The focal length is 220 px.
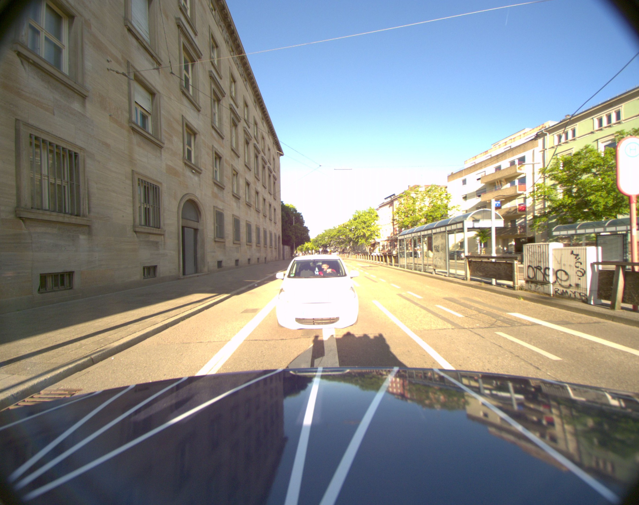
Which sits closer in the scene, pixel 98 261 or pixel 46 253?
pixel 46 253

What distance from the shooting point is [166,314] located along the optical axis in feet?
19.9

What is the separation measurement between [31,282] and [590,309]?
13.7 metres

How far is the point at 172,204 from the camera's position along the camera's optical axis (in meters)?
11.3

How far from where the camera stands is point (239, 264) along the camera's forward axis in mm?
20140

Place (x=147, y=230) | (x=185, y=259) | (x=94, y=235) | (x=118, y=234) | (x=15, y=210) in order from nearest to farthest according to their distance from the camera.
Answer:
(x=15, y=210), (x=94, y=235), (x=118, y=234), (x=147, y=230), (x=185, y=259)

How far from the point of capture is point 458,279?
10.7 m

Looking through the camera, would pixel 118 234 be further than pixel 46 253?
Yes

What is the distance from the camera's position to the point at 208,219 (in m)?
14.7

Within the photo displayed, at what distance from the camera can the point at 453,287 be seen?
9.34m

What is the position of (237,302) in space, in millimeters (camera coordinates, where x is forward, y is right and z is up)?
(8069, -3002, -1697)

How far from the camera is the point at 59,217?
632 centimetres

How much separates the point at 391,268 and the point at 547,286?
39.7 ft

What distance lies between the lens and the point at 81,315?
5697mm

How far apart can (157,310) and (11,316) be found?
2.92 meters

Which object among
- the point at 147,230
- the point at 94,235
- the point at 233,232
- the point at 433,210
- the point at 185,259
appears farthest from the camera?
the point at 433,210

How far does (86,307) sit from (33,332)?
2.04 m

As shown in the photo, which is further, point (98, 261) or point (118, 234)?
point (118, 234)

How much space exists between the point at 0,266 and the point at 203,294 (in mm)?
4783

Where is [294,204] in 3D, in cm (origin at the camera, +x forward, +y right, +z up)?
(6200, -719, 1391)

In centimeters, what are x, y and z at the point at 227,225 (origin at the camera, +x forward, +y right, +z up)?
(1781, -736, 231)

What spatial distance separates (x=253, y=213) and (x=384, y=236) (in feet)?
167

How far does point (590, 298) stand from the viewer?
17.0ft
